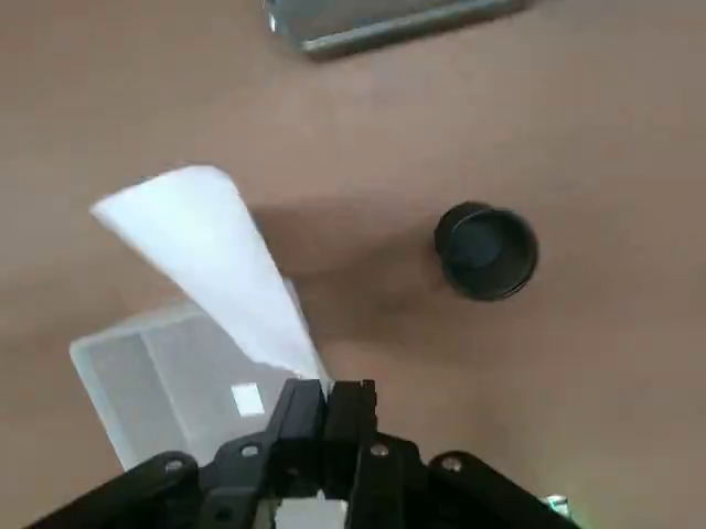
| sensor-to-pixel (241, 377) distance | 55.9 cm |
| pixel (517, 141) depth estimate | 45.9 cm |
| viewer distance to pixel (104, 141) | 49.6 cm |
